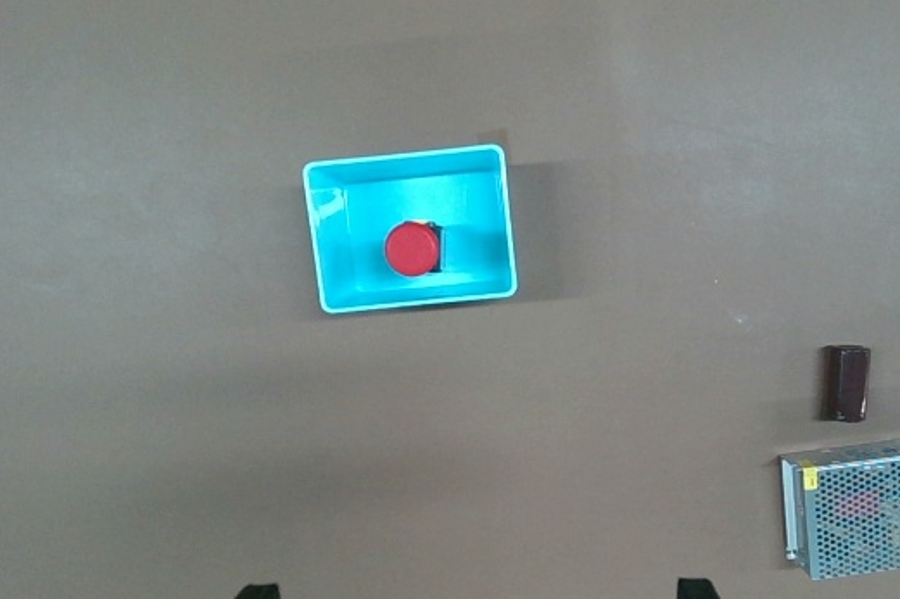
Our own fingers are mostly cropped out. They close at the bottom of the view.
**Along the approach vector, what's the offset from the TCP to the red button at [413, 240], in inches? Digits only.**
12.4

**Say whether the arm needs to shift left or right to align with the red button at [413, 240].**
left

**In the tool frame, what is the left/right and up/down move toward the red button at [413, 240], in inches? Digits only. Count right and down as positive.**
-2.7, -4.2

